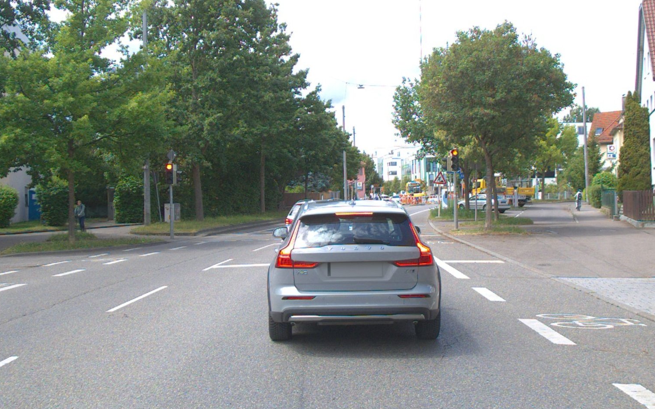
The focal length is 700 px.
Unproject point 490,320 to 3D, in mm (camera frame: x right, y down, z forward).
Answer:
(2026, 1376, 8761)

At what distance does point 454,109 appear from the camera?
968 inches

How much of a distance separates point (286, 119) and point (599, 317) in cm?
4105

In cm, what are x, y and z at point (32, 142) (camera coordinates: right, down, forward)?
(-1000, -199, 2355)

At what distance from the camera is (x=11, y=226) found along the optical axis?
129ft

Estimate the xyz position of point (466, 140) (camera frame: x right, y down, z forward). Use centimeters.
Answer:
(650, -288, 3297)

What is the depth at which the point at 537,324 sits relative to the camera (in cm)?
855

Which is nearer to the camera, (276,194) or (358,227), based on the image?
(358,227)

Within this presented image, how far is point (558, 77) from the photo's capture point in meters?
24.3

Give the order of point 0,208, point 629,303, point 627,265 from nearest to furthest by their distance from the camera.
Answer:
1. point 629,303
2. point 627,265
3. point 0,208

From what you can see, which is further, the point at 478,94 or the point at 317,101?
the point at 317,101

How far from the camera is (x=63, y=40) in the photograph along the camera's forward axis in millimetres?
23828

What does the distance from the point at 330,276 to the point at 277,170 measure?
49070mm

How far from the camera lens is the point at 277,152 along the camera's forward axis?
52.6 meters

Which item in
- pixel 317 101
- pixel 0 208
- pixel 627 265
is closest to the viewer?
pixel 627 265

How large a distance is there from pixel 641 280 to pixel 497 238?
10.9 metres

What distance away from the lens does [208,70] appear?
3841 cm

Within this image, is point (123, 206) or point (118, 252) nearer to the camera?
point (118, 252)

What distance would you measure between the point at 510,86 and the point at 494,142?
106 inches

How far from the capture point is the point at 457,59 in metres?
25.2

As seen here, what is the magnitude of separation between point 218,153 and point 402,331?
3703 centimetres

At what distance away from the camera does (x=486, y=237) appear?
78.3ft

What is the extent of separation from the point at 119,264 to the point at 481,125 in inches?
518
